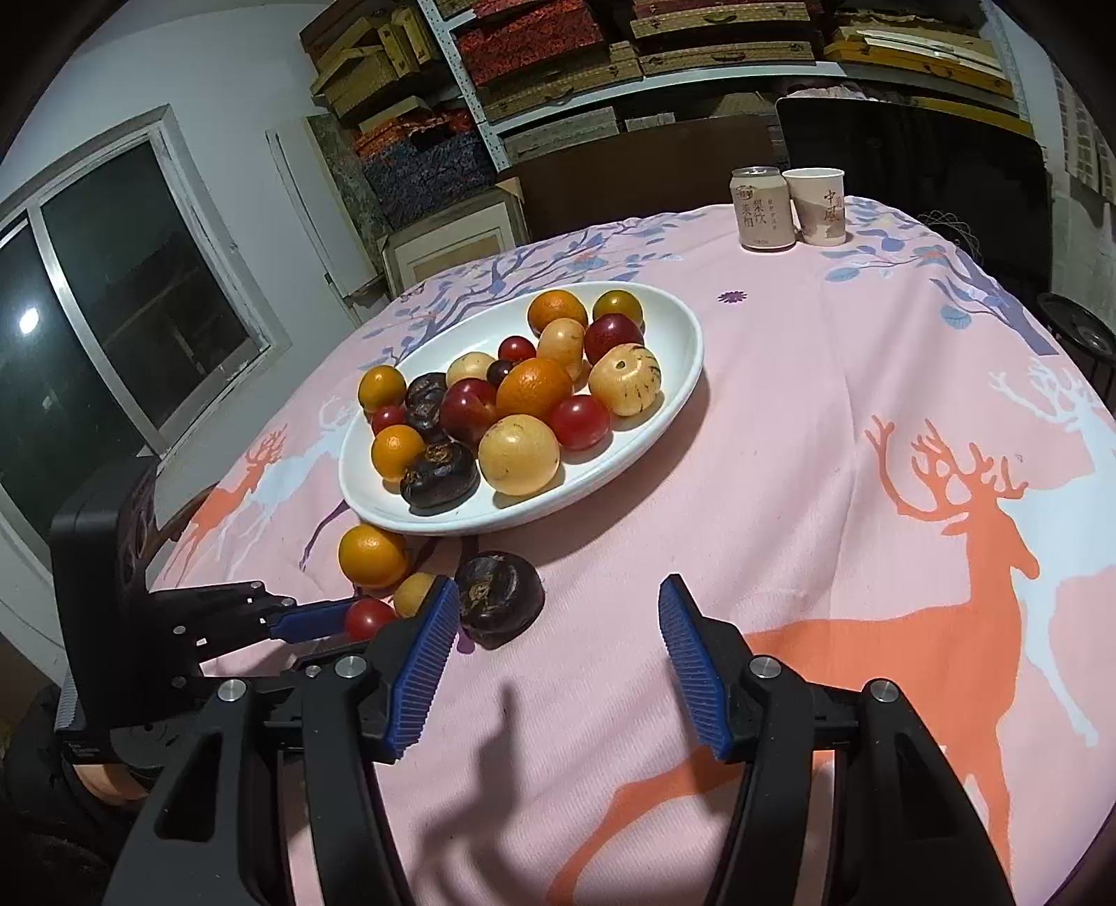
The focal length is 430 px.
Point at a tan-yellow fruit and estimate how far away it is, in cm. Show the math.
Position in the image: (517, 454)
Edges: (489, 484), (548, 426)
Size in the image = √((548 - 489)² + (484 - 426)²) = 83 px
True size ≈ 4.0 cm
Depth = focal length × true size / size in the image = 430 × 4.0 / 83 = 20.7 cm
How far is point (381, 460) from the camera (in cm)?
25.4
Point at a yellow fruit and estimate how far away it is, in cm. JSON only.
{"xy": [370, 555], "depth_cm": 20.5}
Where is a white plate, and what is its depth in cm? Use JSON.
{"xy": [672, 334], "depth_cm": 26.3}
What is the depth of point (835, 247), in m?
0.344
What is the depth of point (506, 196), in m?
1.202
